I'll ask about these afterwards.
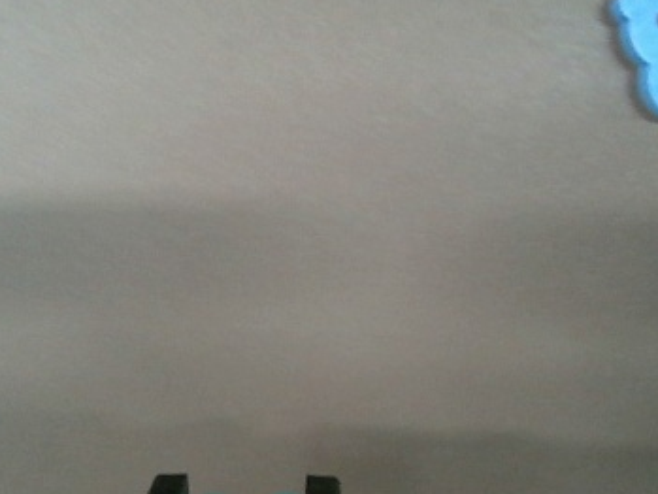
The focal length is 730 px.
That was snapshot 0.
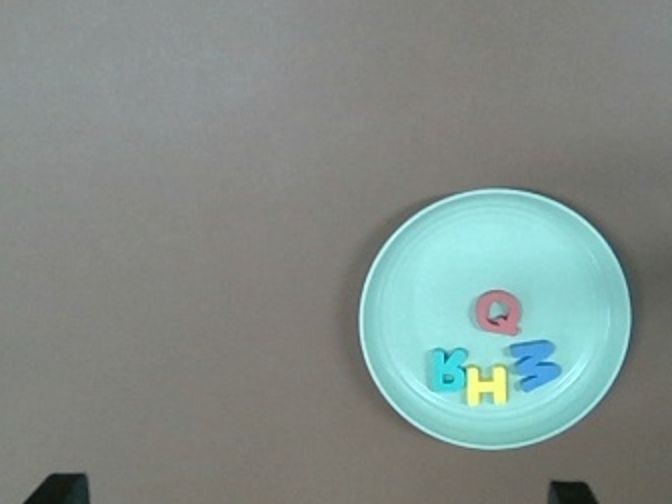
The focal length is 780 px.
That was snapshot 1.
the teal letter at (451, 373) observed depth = 598 millimetres
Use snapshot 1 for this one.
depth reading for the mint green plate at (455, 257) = 586 millimetres
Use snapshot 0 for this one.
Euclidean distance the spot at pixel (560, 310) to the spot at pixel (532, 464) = 45 millimetres
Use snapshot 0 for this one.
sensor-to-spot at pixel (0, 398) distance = 212 millimetres
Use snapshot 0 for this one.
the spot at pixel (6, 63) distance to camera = 198 millimetres
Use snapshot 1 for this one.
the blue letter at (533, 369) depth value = 591 millimetres
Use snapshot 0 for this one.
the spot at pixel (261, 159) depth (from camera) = 199 millimetres
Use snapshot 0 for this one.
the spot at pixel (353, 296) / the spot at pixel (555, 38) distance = 86 millimetres
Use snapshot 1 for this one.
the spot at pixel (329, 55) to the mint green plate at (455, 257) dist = 178 millimetres
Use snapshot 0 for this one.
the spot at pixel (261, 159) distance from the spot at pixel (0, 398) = 106 millimetres
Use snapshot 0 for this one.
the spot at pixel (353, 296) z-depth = 204 millimetres
